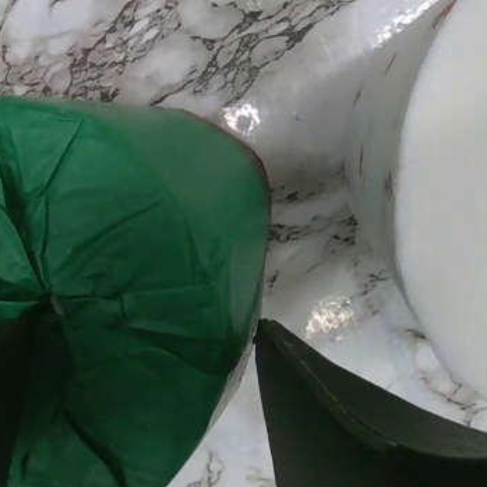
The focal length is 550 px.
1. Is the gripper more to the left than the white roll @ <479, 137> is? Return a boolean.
True
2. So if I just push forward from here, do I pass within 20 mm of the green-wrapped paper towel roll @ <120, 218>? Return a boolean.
False
